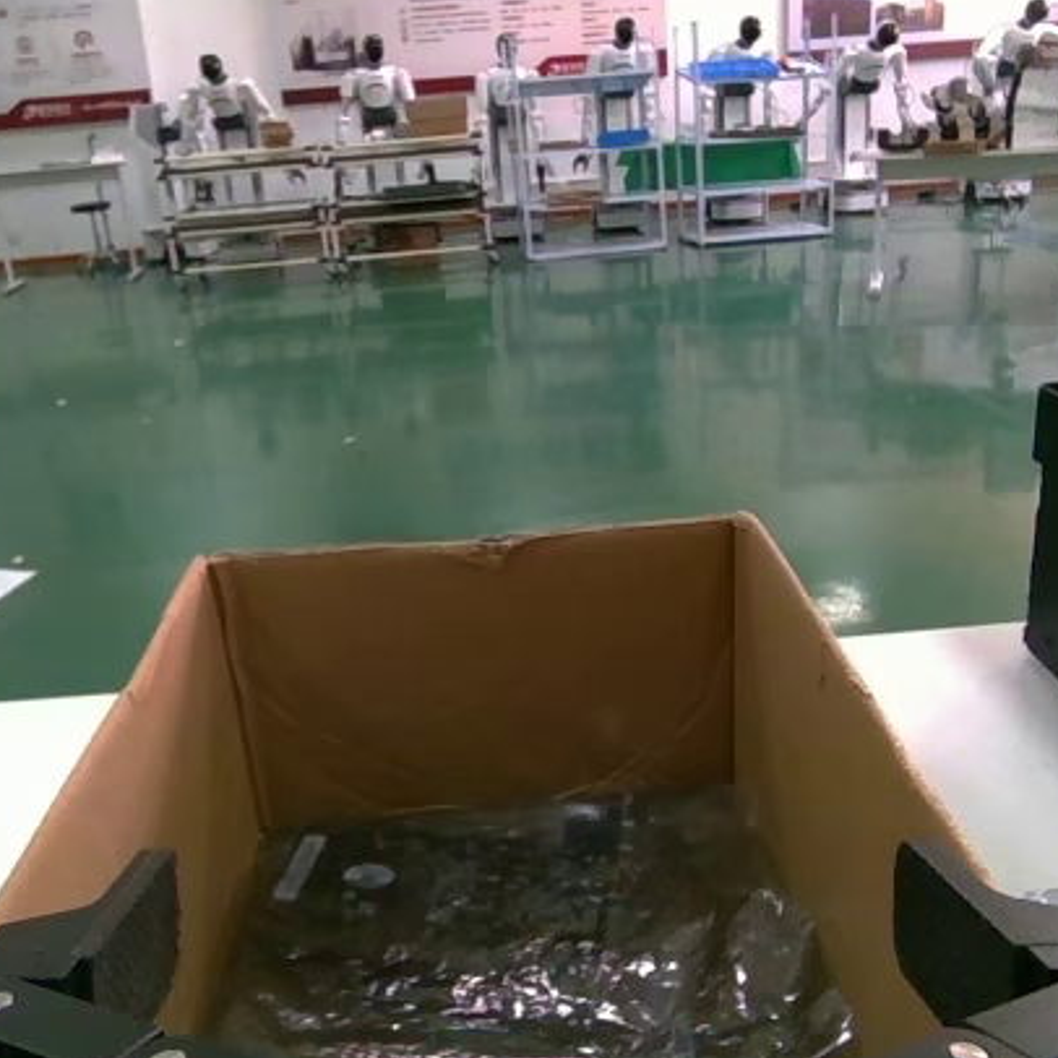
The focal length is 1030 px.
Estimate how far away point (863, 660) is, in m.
0.61
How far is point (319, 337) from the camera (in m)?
5.08
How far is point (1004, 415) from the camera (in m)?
3.44
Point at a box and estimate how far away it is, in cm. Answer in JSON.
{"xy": [314, 686], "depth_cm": 46.4}
